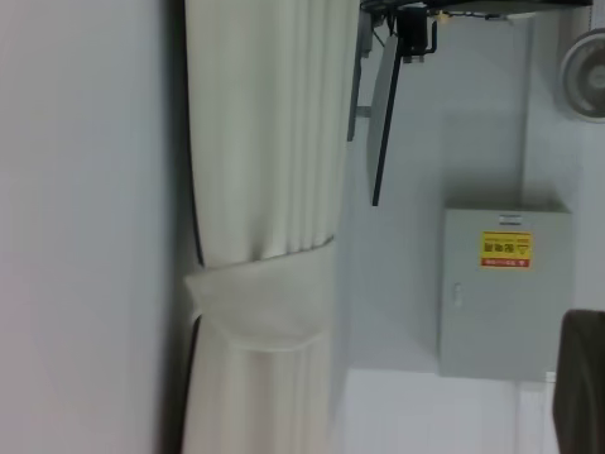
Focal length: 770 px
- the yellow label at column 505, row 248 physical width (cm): 27
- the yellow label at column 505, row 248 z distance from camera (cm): 432
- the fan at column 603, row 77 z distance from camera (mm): 2812
